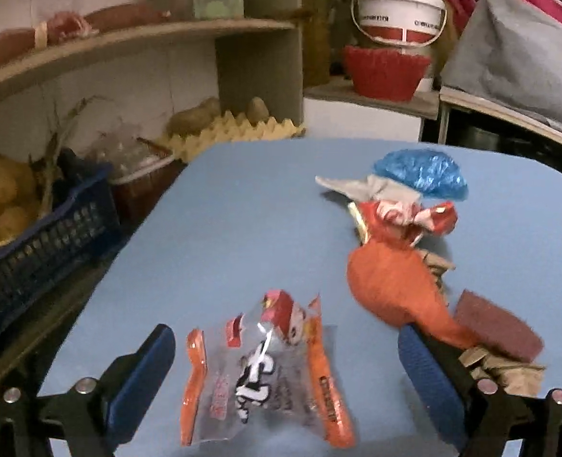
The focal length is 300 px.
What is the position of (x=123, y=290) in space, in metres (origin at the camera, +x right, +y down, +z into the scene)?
(-0.139, 0.053, 0.229)

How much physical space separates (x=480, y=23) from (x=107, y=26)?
3.017ft

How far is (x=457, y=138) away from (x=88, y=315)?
0.916 metres

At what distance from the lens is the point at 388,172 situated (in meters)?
0.336

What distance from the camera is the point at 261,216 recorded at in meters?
0.307

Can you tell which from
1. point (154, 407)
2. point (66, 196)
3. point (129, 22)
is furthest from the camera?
point (66, 196)

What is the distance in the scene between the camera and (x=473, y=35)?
1.970 ft

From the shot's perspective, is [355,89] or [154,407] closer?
[154,407]

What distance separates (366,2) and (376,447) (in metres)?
1.024

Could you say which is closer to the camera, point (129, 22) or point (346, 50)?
point (129, 22)

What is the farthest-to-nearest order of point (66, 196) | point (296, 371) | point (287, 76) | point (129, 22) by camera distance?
point (287, 76)
point (66, 196)
point (129, 22)
point (296, 371)

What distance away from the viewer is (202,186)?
369mm

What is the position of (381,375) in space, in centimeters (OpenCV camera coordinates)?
(6.3, 9.1, 16.1)

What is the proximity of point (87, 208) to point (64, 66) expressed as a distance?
22.3 centimetres

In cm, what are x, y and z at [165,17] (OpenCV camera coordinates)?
(-18.2, -33.3, 35.1)

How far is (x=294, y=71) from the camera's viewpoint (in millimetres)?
648

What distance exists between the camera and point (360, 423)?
0.137 m

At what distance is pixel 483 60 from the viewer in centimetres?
62.0

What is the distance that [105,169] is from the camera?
334mm

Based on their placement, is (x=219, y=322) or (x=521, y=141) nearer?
(x=219, y=322)

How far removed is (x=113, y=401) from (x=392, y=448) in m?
0.144

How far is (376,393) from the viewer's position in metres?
0.151

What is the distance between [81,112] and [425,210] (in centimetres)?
61.1
